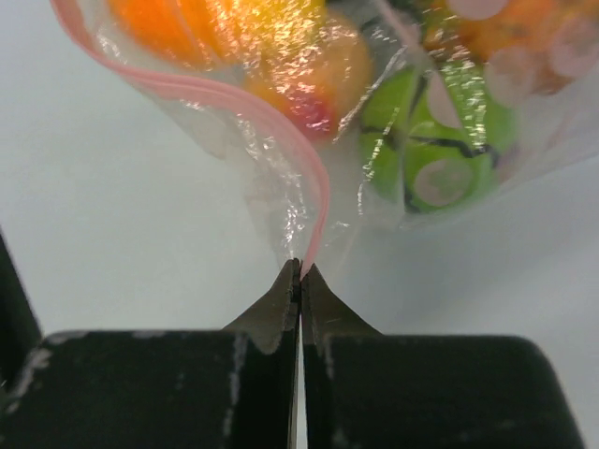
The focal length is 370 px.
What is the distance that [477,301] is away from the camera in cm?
25.9

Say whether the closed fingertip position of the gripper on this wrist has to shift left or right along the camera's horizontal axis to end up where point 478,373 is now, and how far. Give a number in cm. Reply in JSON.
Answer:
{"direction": "right", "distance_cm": 1.7}

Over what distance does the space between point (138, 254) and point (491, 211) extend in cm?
26.5

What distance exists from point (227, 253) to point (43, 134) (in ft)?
0.573

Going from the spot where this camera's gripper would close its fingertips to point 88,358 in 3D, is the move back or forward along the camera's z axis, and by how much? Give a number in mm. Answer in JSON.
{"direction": "back", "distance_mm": 117}

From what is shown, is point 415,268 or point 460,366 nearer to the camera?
point 460,366

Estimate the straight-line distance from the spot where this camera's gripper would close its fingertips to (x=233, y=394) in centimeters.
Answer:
11.5

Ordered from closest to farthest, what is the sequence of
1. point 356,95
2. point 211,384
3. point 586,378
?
point 211,384 → point 356,95 → point 586,378

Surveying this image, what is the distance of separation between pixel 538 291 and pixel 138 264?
0.971 ft

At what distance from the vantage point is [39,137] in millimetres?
285

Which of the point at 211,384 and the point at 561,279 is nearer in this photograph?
the point at 211,384

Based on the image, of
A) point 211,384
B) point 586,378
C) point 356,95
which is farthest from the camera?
point 586,378

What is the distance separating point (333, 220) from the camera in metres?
0.261

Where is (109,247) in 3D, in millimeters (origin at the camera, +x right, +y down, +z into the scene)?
(-147, 22, 277)

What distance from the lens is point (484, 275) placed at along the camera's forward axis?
10.24 inches

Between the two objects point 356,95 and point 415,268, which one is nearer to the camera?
point 356,95

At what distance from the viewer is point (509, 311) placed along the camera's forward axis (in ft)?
0.846

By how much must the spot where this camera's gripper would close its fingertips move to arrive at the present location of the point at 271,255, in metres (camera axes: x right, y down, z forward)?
(-0.020, 0.010, 0.120)

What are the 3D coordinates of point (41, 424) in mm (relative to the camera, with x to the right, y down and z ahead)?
(-21, 17, 29)

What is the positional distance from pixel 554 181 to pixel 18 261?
1.347 feet

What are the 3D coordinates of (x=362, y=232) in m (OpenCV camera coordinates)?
(0.045, 0.009, 0.265)

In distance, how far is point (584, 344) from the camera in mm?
254

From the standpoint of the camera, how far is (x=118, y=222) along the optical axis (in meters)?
0.277

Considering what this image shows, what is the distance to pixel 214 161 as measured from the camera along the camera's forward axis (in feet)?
0.903

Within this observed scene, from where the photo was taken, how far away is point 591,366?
0.830ft

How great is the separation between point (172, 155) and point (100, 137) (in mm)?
60

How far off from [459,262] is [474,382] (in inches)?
9.92
